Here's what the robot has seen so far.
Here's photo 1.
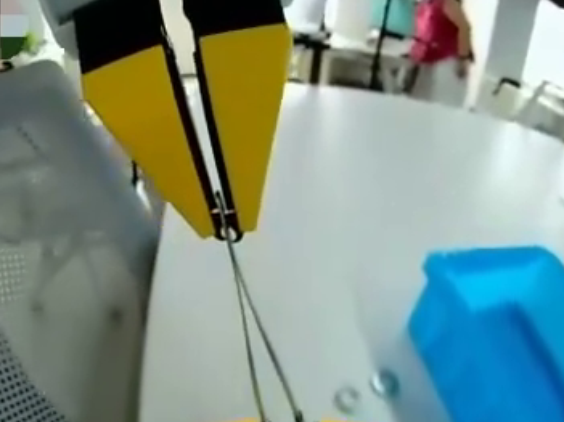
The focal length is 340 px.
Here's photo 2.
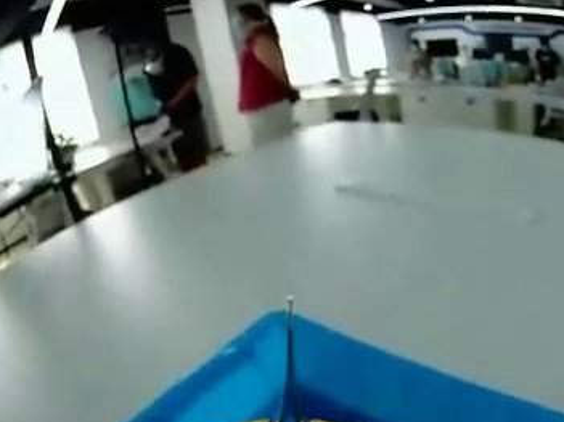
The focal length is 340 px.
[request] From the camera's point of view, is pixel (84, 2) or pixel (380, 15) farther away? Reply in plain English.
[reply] Pixel (380, 15) is more distant.
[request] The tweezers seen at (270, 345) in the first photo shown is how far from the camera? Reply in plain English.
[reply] 177 mm from the camera.
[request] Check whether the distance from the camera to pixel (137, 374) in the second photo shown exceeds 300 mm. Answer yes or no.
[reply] No.
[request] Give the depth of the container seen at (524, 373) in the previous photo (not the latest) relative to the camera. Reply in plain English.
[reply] It's roughly 160 mm from the lens.
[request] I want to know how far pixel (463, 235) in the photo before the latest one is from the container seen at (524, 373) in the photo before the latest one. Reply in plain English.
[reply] ~155 mm
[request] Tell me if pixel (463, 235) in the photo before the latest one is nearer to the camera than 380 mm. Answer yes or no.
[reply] Yes.
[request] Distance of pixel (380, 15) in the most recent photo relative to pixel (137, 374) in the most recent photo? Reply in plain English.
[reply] Somewhere around 6492 mm.
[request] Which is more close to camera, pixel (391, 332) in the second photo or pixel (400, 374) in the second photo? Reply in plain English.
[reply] Should be pixel (400, 374) in the second photo.
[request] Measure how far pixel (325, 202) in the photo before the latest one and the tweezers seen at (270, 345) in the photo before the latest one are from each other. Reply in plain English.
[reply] Close to 162 mm.
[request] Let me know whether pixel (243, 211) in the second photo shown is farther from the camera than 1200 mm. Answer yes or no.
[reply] No.
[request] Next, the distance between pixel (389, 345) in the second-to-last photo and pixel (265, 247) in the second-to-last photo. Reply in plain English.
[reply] 113 mm
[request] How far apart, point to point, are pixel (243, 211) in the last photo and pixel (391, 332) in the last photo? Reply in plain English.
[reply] approx 321 mm
